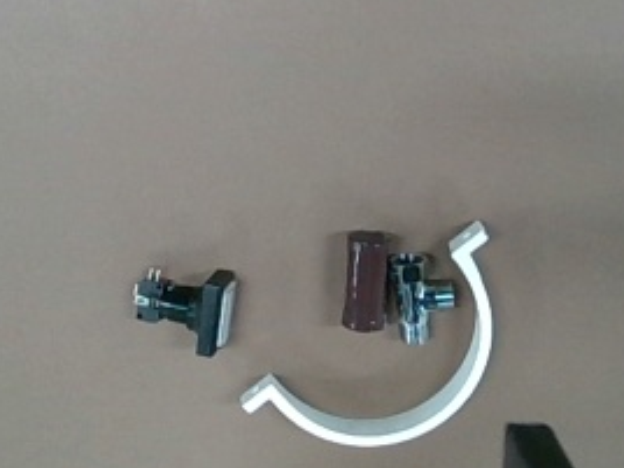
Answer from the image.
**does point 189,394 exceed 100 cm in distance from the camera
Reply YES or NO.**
NO

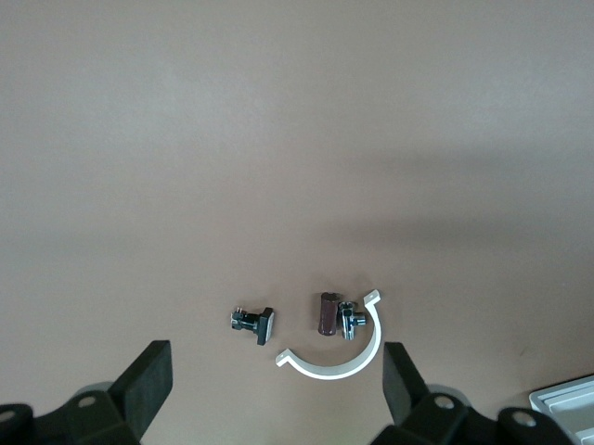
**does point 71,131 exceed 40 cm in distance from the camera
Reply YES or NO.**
YES

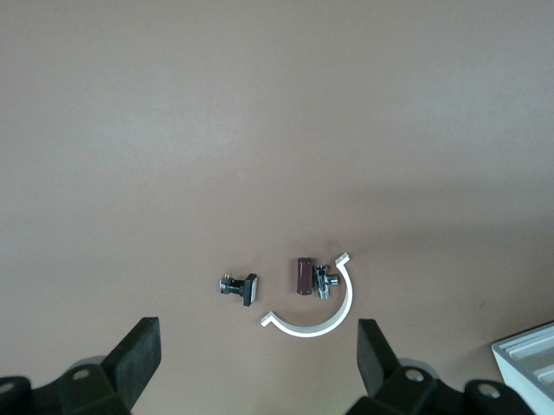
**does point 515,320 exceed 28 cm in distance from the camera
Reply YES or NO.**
YES

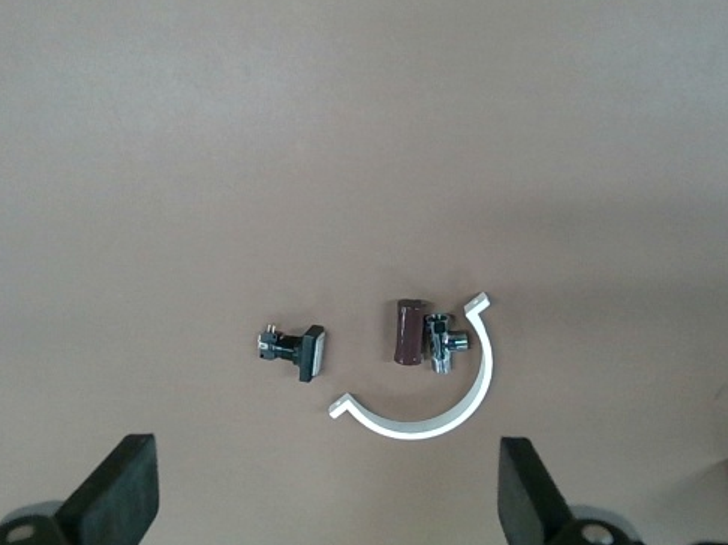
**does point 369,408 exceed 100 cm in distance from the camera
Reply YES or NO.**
NO

